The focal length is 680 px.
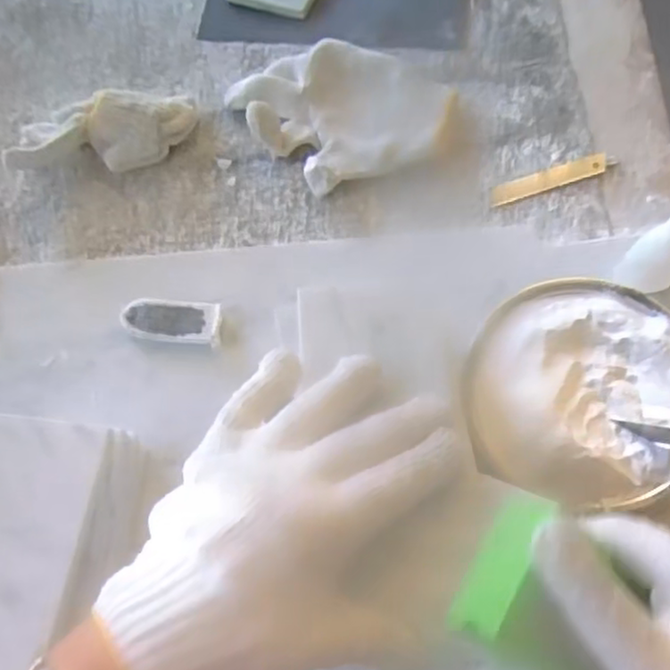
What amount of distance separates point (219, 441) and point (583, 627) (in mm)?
170

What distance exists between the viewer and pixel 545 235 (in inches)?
19.77

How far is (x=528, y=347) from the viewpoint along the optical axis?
16.27 inches

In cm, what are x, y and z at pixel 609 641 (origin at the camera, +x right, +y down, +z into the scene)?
(9.9, 11.1, 23.1)

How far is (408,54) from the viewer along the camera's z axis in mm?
571

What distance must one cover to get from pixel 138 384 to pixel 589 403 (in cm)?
30.2

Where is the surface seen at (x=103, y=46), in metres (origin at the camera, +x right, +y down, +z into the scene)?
(-0.201, -0.252, 0.629)

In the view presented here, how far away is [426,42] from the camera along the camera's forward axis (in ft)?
1.897

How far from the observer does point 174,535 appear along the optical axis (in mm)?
274

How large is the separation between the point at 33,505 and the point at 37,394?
4.76 inches

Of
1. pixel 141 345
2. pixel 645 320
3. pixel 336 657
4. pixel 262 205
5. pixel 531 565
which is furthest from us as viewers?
pixel 262 205

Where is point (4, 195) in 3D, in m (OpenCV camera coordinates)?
(-0.265, -0.111, 0.576)

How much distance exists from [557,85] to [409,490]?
415 millimetres

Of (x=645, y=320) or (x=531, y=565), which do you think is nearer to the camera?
(x=531, y=565)

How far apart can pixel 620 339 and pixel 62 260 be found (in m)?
0.412

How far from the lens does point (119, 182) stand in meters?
0.566

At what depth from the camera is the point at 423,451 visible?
29.6 centimetres

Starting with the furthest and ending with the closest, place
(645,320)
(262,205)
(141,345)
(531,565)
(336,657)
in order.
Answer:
(262,205), (141,345), (645,320), (336,657), (531,565)

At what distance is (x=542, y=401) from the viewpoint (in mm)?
393

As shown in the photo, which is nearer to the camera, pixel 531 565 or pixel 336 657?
pixel 531 565

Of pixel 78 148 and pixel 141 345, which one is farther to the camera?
pixel 78 148

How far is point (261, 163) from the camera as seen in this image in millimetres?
557

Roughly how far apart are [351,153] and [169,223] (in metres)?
0.152
